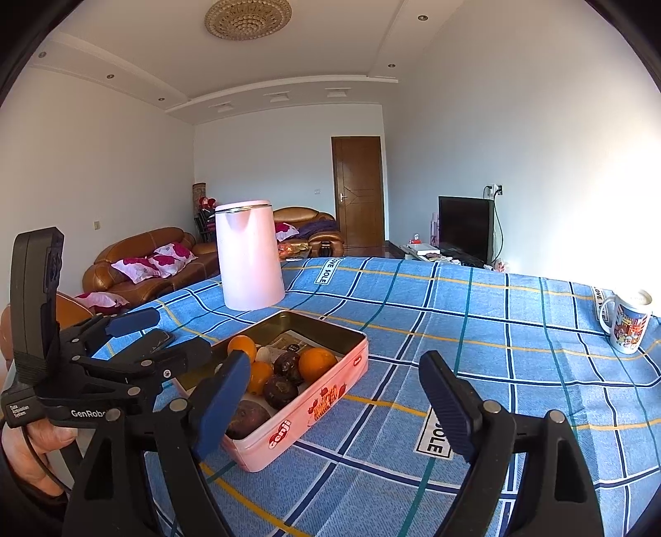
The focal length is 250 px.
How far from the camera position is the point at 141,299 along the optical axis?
5.057ft

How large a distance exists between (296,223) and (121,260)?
262.2 cm

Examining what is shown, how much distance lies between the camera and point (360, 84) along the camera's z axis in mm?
2955

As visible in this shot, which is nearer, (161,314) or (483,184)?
(161,314)

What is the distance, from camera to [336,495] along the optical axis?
0.480 feet

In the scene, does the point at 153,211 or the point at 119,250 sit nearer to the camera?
the point at 119,250

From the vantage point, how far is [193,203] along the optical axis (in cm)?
389.2

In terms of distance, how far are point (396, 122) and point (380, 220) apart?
1.832m

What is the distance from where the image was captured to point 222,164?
386.3cm

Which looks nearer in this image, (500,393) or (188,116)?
(500,393)

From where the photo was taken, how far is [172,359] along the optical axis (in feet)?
0.396

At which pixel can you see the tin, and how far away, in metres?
(314, 413), 0.222 metres

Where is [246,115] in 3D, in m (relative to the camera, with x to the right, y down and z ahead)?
(-1.554, -3.019, 3.610)

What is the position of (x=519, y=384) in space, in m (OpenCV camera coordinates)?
(0.223, 0.120, 0.226)

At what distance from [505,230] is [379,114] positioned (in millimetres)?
3631

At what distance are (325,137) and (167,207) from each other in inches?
113.45

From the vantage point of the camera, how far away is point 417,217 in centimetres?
307.8

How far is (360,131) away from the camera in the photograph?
3.923 m
